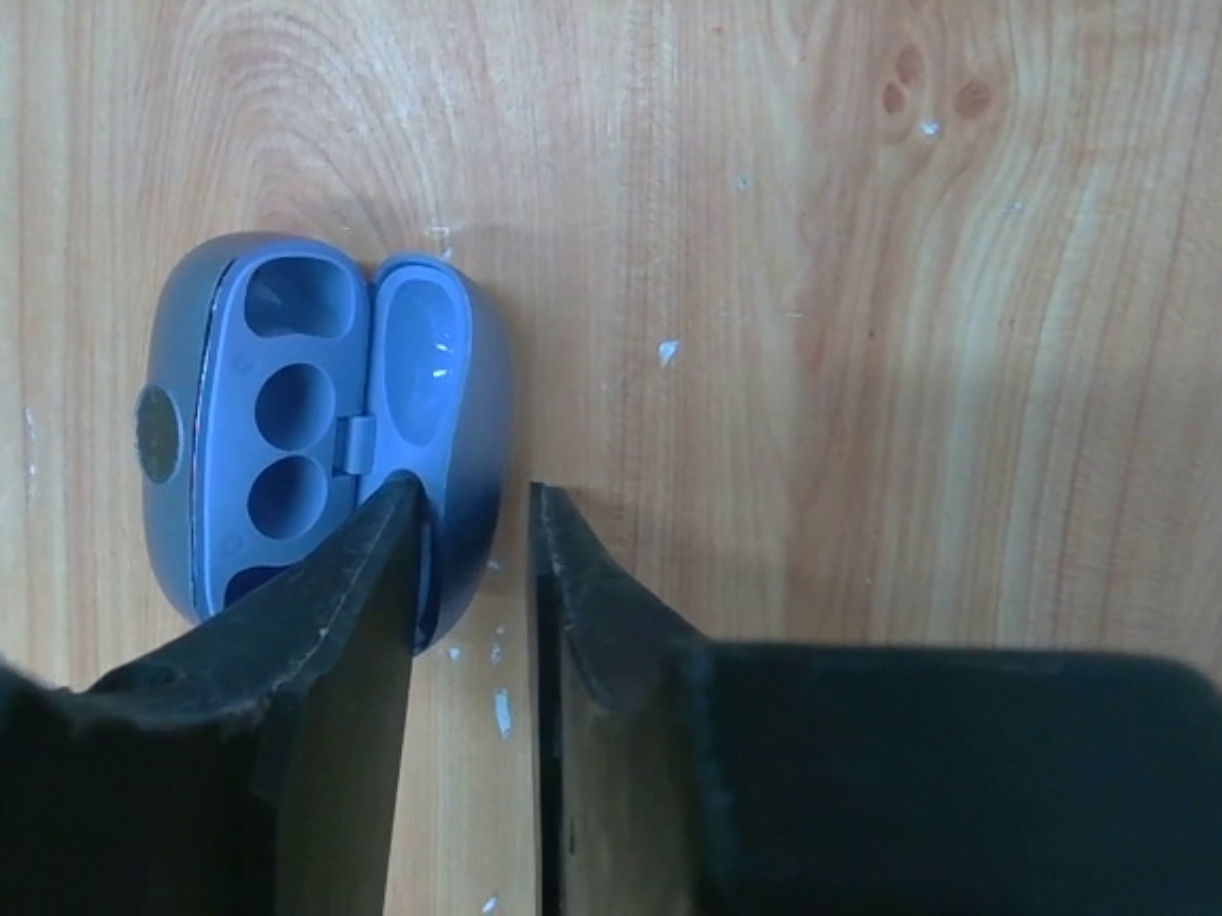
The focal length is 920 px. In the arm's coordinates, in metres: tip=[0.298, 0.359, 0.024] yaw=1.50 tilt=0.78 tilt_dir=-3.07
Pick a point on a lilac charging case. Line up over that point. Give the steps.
Lilac charging case: pixel (319, 428)
Spot straight below the gripper: (462, 511)
Gap right in the picture: about -0.019 m
Gap up in the picture: about 0.016 m
Picture right, in the arm's axes = (cos(yaw), sin(yaw)) = (cos(1.50), sin(1.50)) = (0.071, 0.997)
Picture up, in the arm's axes = (-sin(yaw), cos(yaw)) = (-0.997, 0.071)
Move = gap right * picture right + gap up * picture up = -0.019 * (0.071, 0.997) + 0.016 * (-0.997, 0.071) = (-0.017, -0.018) m
New position = tip + move = (0.298, 0.359) + (-0.017, -0.018) = (0.281, 0.341) m
Length of the move = sqrt((-0.017)^2 + (-0.018)^2) = 0.025 m
Lined up to begin with (within 0.02 m)? 0.025 >= 0.02, so no
